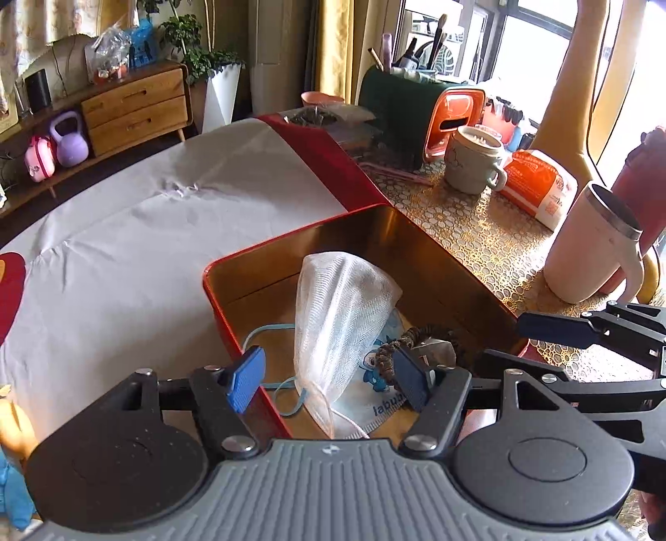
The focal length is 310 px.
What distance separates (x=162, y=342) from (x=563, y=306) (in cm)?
42.1

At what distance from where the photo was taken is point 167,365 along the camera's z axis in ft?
0.708

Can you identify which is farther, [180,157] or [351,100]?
[351,100]

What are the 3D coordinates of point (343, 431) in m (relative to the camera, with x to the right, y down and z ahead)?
(0.008, 0.099, 0.181)

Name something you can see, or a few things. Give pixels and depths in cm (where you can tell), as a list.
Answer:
- pale mug [474,160]: 37.0 cm
- white mesh pouch [341,308]
- white tumbler [590,246]: 23.7 cm
- brown braided hair tie [391,348]
- orange packet [536,183]: 38.4 cm

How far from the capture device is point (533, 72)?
5.645 feet

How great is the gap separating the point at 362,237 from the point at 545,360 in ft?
0.726

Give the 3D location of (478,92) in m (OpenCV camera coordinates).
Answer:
(0.241, -0.299, 0.400)

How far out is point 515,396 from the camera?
2.71 inches

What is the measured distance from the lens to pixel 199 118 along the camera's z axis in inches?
52.27

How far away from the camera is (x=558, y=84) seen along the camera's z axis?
596 mm

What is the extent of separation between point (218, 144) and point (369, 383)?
0.367 meters

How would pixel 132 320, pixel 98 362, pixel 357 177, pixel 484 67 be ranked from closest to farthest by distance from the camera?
pixel 98 362, pixel 132 320, pixel 357 177, pixel 484 67

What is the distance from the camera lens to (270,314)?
24.8 centimetres

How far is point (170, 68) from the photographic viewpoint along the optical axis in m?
1.019

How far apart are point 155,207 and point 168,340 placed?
19.1 centimetres

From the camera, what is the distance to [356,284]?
9.16 inches
